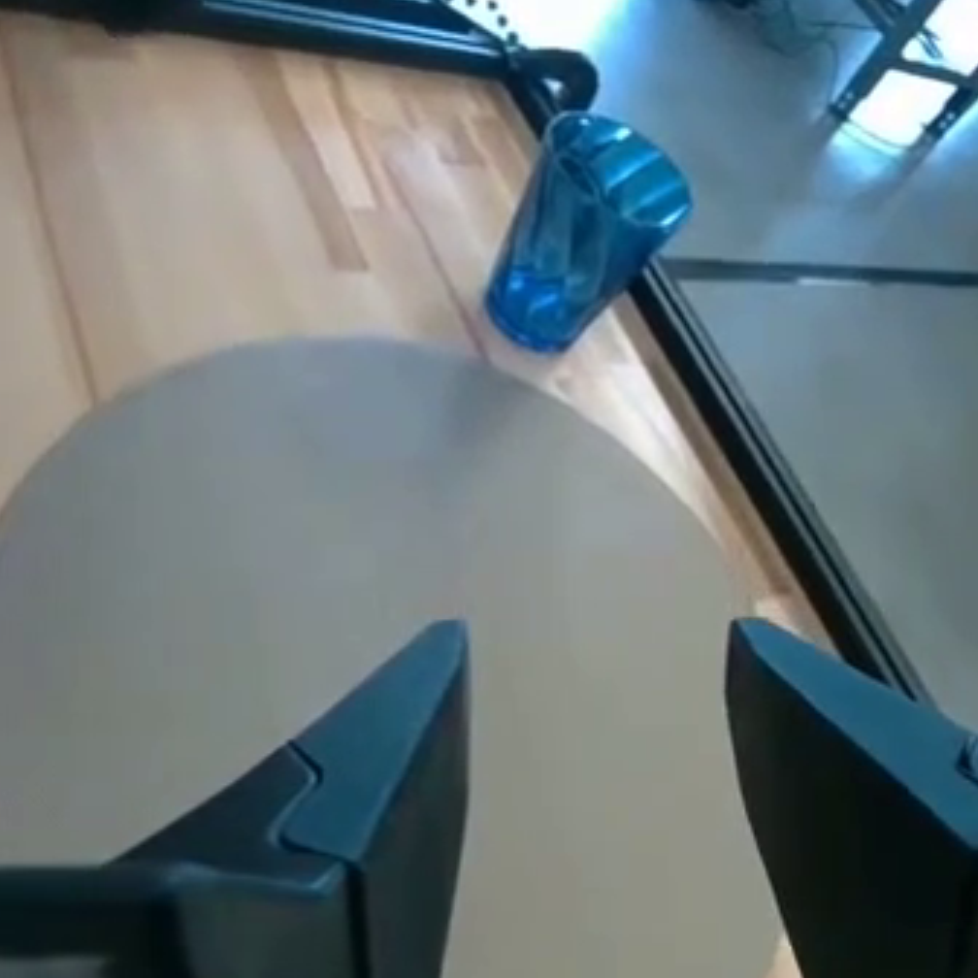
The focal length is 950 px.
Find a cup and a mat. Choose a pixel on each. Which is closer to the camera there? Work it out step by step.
Cup: pixel (586, 225), depth ≈ 49.7 cm
Mat: pixel (277, 577), depth ≈ 40.8 cm
Compare the depths: 40.8 < 49.7
Answer: mat
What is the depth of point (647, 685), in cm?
46.1
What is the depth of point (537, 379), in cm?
55.1
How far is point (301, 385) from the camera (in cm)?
47.4
